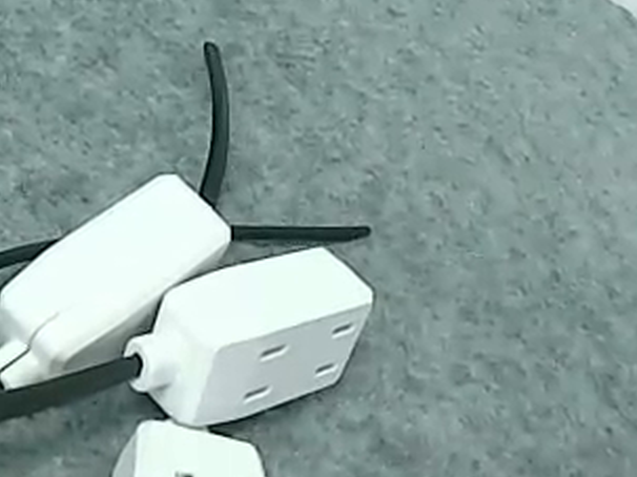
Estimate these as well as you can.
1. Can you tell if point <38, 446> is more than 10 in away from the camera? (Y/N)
N
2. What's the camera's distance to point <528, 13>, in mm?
391 mm
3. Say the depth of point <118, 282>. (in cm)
18.3 cm
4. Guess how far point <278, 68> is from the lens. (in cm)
29.6 cm
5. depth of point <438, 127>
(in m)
0.317 m
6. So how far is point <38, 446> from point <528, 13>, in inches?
11.0 in
